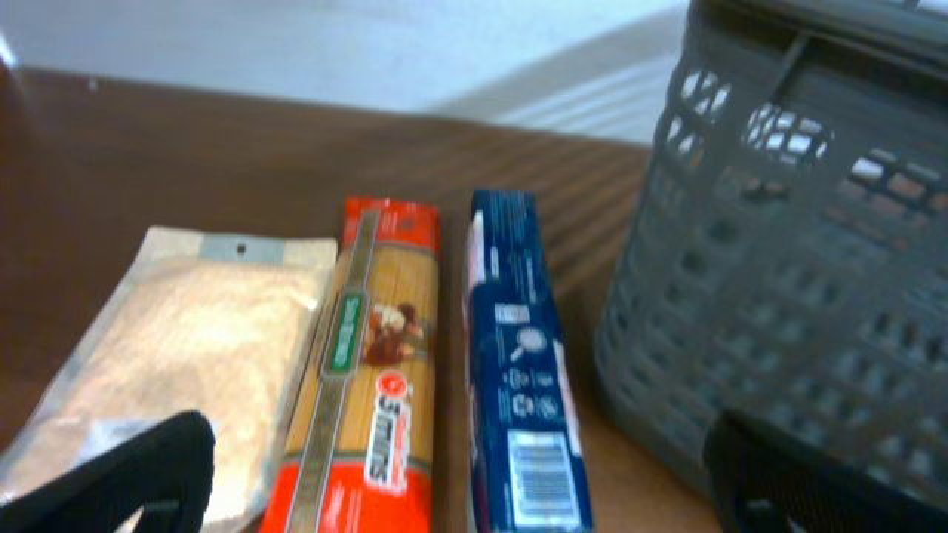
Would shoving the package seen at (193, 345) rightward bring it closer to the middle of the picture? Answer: yes
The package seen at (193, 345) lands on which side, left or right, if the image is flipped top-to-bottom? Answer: left
